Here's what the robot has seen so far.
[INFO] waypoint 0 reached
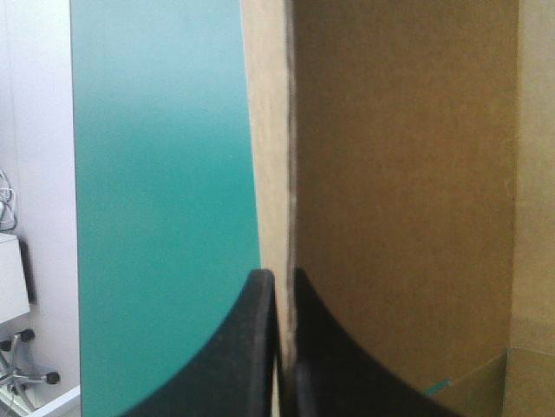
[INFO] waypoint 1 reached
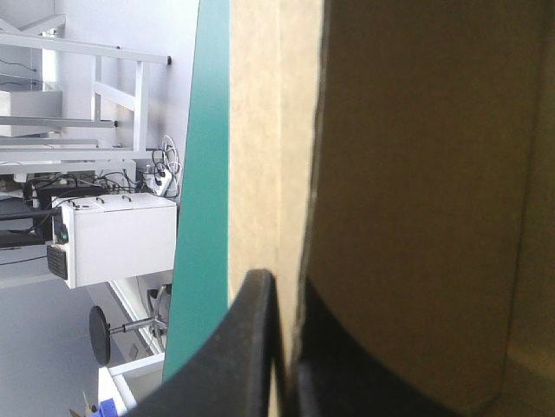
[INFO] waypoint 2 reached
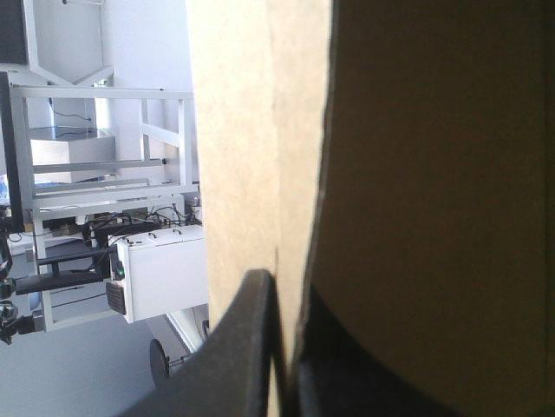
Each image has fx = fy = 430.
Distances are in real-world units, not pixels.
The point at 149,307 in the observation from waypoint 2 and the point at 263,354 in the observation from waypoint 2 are three hundred fifty-eight centimetres apart.
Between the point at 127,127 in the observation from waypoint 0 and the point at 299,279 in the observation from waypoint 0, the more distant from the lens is the point at 127,127 in the observation from waypoint 0.
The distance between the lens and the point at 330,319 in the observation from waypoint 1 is nine centimetres.
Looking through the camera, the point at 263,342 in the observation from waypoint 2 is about eight centimetres away.
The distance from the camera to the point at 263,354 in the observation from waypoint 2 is eight centimetres.
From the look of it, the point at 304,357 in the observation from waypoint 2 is seven centimetres from the camera.
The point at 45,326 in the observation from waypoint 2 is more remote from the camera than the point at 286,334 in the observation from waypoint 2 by three hundred sixty-six centimetres.
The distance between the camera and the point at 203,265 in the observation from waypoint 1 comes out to fifty-six centimetres.
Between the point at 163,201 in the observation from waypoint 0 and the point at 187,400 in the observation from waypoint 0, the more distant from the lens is the point at 163,201 in the observation from waypoint 0.
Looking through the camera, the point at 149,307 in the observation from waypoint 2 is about three hundred forty centimetres away.
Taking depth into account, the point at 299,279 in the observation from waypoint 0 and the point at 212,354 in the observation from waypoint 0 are four centimetres apart.
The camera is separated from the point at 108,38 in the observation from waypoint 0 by forty-eight centimetres.
